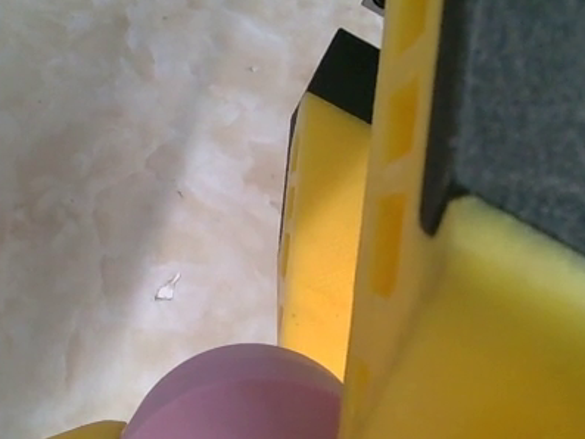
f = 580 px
**Estimate the distance from the camera to the surface at (305,243). [centimetres] Reply in plain English.**
It's 12 cm away.

**What distance is there between the surface at (305,243) and the surface at (232,279) in centimetres? Reply in plain English.**
Roughly 14 cm in a straight line.

**If I drew a straight line from the surface at (195,46) to the surface at (61,218), how long would it be in centimetres? Reply in plain English.**
They're about 14 cm apart.

**Is the surface at (143,145) out past 50 cm from the camera?**
Nope

**The surface at (255,39): more than 80 cm from the lens or not?**
Nope

**what depth is the surface at (348,61) at
[centimetres] Reply in plain English.**
It's 13 cm away.

**Could you figure out which of the surface at (195,46) and the surface at (61,218) is farther away? Reply in plain English.**
I'd go with the surface at (195,46).

